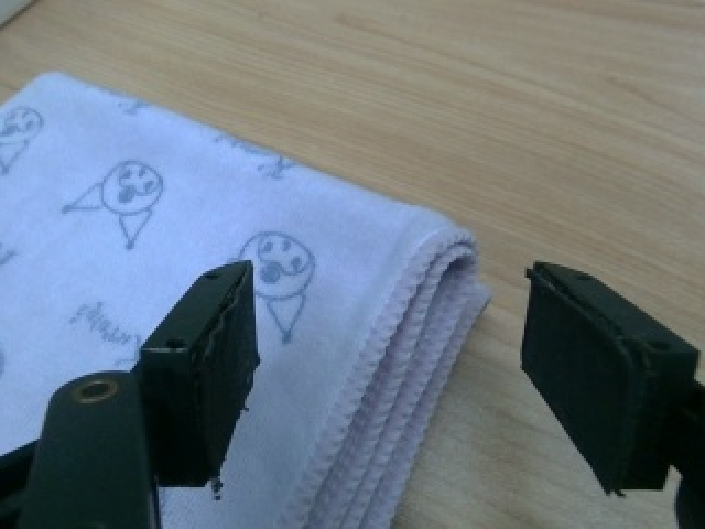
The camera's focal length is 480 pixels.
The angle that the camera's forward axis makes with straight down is 30 deg.
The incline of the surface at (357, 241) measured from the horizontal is 17 deg.
